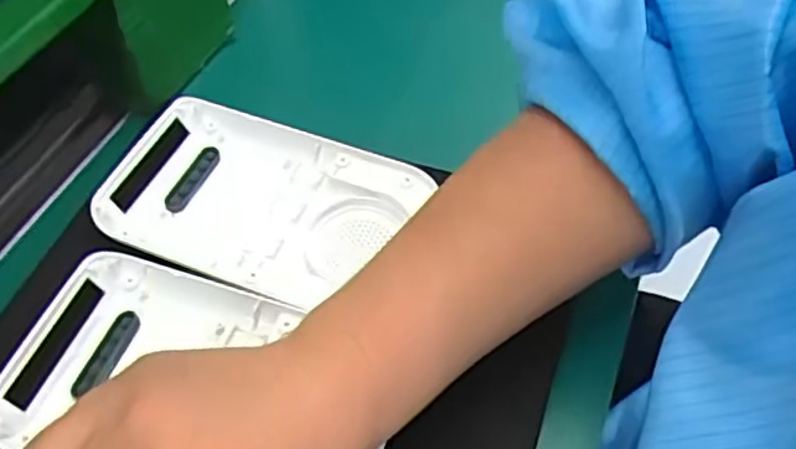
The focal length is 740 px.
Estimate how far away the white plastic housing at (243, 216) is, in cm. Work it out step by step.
Edges: (90, 214), (435, 182)
Actual span: about 17.6 cm
Apparent span = sqrt((435 - 90)^2 + (214 - 182)^2) = 346 px
Distance = focal length * actual span / apparent span = 740 * 17.6 / 346 = 37.6 cm
